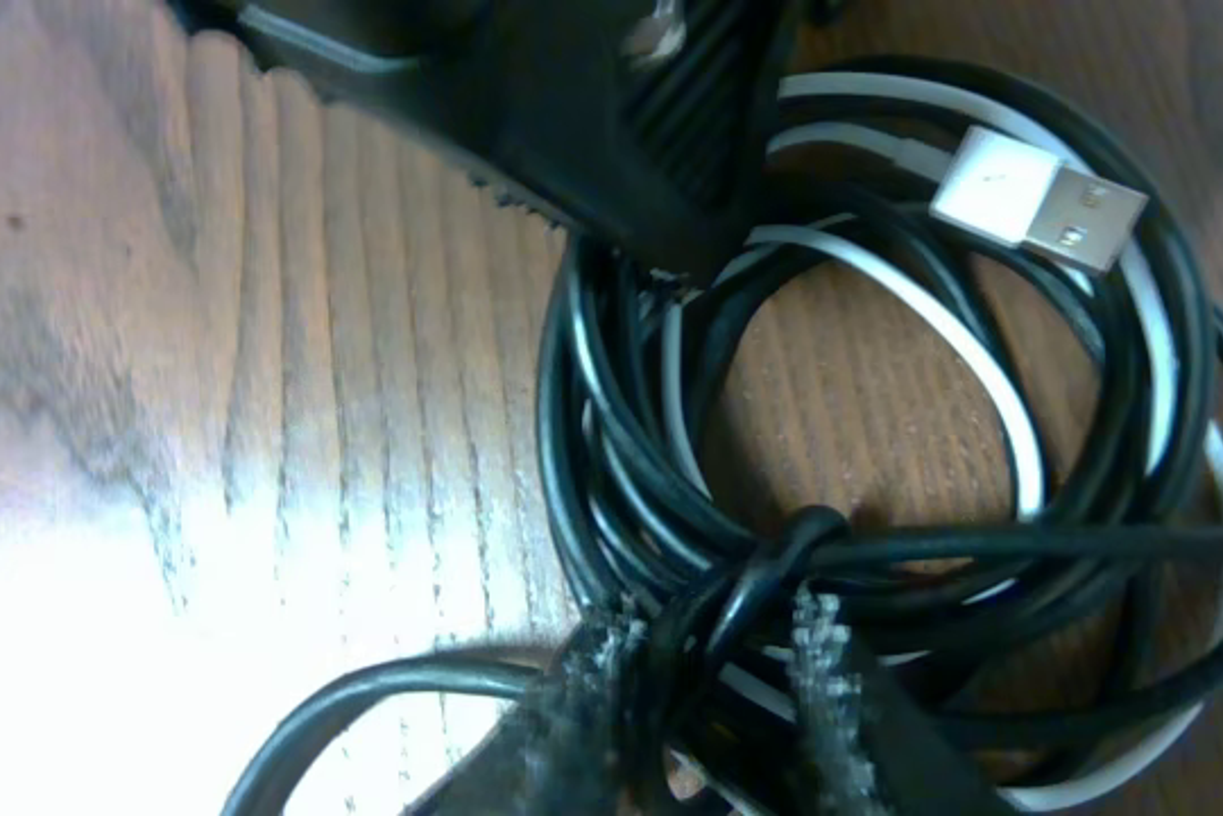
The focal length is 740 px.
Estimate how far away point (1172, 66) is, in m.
0.137
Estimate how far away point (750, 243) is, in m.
0.122
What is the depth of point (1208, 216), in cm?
13.0
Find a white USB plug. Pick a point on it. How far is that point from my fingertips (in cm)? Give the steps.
Where the fingertips would meet: pixel (698, 675), depth: about 9.5 cm
White USB plug: pixel (1015, 196), depth: about 10.2 cm
Forward = object depth - fingertip depth = 10.2 - 9.5 = 0.7 cm
Right of the fingertips: about 4.4 cm
Down from the fingertips: about -6.4 cm
Straight-line distance = sqrt(forward^2 + right^2 + down^2) = sqrt(0.7^2 + 4.4^2 + (-6.4)^2) = 7.8 cm
